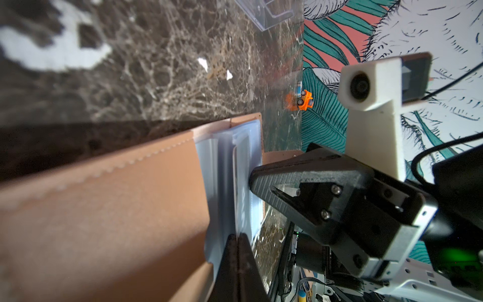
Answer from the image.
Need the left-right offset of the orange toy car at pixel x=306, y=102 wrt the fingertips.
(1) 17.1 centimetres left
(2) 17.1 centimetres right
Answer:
(2) 17.1 centimetres right
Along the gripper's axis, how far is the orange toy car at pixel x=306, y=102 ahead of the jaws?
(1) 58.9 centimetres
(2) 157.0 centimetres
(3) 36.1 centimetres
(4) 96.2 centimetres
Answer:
(3) 36.1 centimetres
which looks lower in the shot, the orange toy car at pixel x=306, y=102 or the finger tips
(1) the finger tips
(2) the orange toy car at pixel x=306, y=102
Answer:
(1) the finger tips
